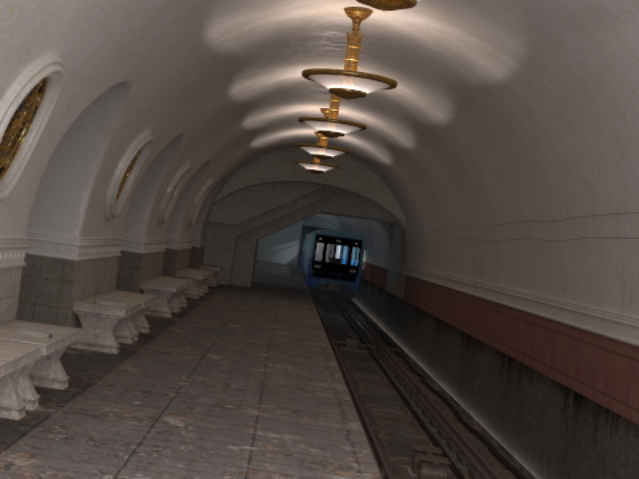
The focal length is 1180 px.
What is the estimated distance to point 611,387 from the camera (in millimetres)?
11860

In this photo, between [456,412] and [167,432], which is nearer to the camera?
[167,432]

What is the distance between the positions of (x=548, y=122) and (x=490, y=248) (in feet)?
22.3

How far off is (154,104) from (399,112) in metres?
6.71

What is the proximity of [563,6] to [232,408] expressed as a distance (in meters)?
4.35

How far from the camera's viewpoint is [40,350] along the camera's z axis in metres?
8.75

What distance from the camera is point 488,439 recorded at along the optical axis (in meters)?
17.9

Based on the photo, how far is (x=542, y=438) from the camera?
588 inches

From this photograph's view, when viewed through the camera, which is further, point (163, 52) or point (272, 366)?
point (272, 366)

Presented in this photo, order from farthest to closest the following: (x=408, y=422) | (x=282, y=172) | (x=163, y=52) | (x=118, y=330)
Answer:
1. (x=282, y=172)
2. (x=408, y=422)
3. (x=118, y=330)
4. (x=163, y=52)

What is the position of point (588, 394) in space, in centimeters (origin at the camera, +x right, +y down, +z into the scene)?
(278, 159, 1266)

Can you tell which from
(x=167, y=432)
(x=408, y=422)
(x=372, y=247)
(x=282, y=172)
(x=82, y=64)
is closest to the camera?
(x=167, y=432)

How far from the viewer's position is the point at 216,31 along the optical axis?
480 inches

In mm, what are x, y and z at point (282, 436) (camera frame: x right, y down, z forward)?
(-295, 1522, 9262)

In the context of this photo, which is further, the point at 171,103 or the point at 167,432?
the point at 171,103

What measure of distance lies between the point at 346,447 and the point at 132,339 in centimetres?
581

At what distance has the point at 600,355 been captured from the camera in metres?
12.4

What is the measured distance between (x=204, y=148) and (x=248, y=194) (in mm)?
11213

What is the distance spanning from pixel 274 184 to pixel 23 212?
2259 cm

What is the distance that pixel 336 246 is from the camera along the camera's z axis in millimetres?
48401

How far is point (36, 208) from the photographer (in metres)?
13.0

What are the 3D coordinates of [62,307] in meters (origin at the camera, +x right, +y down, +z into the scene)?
(-2.85, 0.76, 12.99)

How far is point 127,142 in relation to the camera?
13.8m
